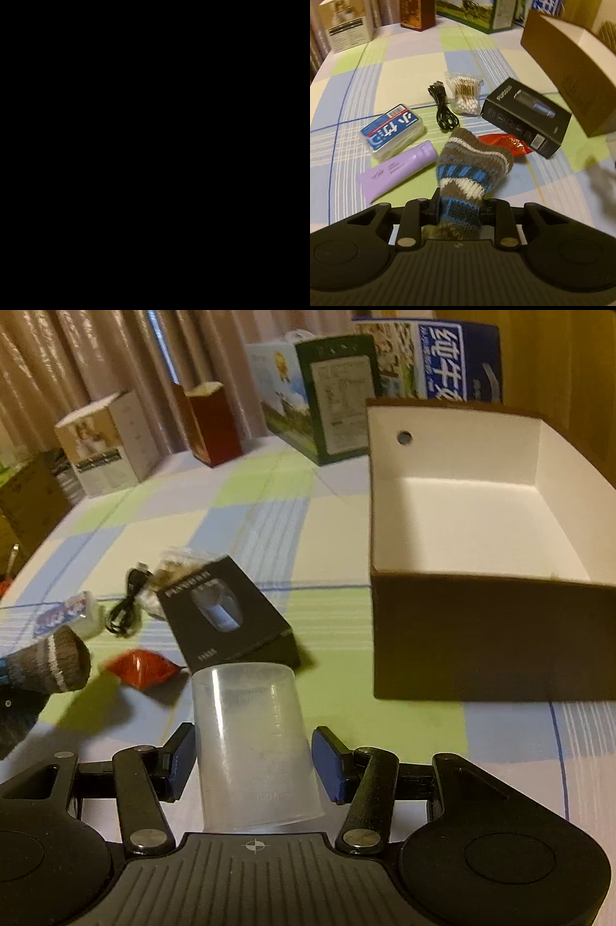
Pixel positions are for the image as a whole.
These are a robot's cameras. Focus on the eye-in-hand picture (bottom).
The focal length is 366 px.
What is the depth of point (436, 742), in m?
0.217
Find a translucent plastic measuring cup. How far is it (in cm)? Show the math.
Location: (250, 742)
Edges: (197, 752), (308, 739)
Span in pixels = √((308 − 197)² + (752 − 739)²) = 112 px
Physical span ≈ 4.0 cm
Distance = focal length × physical span / span in pixels = 366 × 4.0 / 112 = 13.1 cm
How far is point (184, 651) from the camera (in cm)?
26.9
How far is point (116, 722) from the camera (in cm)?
29.6
